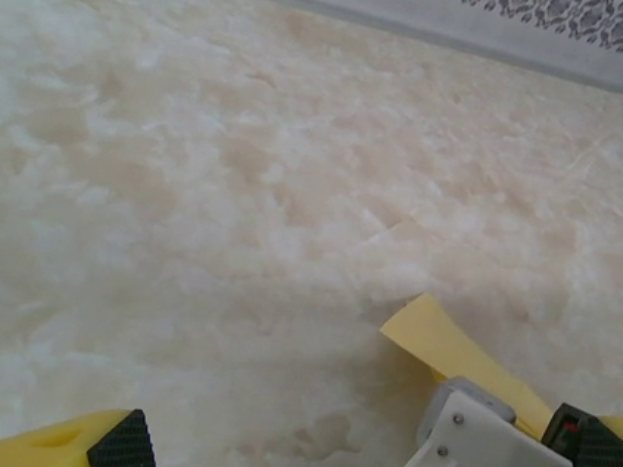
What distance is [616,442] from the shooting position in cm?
7.9

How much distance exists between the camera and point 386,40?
0.628 meters

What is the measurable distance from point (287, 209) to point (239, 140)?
0.071m

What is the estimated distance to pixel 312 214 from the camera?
460 mm

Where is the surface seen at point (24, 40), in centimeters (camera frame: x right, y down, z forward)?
(-21.1, -14.3, 44.3)

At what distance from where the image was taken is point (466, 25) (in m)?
0.697

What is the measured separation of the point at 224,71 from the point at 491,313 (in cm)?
30.7

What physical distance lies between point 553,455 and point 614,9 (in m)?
0.658

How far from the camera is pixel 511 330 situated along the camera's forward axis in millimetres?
474

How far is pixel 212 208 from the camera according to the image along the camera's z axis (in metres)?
0.427

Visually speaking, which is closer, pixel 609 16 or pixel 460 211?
pixel 460 211

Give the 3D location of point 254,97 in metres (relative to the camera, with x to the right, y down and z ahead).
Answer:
(-0.049, -0.117, 0.504)

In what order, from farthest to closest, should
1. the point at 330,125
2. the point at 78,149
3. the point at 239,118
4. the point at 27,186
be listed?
the point at 330,125, the point at 239,118, the point at 78,149, the point at 27,186

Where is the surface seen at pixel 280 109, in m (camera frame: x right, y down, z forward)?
(-0.026, -0.108, 0.508)

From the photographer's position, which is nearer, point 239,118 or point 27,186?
point 27,186

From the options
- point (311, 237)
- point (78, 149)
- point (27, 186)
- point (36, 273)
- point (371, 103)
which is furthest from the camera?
point (371, 103)

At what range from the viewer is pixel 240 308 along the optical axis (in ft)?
1.288

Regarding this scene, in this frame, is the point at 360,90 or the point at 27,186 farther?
the point at 360,90

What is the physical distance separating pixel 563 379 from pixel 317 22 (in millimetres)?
415

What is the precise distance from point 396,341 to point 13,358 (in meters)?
0.240

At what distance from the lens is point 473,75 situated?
26.05 inches

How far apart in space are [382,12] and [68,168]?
409 millimetres

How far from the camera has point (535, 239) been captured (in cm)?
54.8
